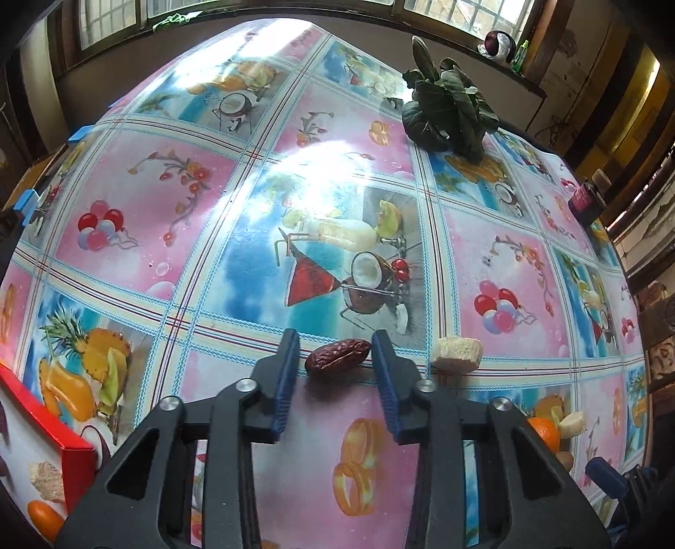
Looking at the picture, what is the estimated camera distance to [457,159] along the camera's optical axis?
0.251 m

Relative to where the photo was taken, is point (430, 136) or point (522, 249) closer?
point (522, 249)

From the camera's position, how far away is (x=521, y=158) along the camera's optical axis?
12.36 inches

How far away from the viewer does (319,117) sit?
23.0 cm

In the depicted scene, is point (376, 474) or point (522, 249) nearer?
point (376, 474)

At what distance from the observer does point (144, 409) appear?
3.78 inches

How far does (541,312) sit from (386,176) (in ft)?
0.574

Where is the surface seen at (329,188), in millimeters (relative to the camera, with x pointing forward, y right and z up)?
(188, -4, 66)

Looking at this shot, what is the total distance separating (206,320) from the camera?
5.00 inches

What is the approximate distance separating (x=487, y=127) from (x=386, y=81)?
161mm

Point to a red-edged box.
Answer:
[51, 435]

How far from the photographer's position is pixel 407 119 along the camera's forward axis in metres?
0.240

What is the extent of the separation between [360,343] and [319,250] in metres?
0.065

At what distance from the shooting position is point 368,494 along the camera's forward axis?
9.4 cm

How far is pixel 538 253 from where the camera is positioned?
0.646 feet

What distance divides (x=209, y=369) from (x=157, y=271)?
72 millimetres

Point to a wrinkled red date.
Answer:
(338,355)

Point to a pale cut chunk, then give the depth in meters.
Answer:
(457, 353), 0.114 meters

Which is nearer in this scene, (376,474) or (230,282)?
(376,474)

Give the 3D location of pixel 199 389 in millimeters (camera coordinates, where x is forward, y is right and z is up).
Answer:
(109, -67, -57)
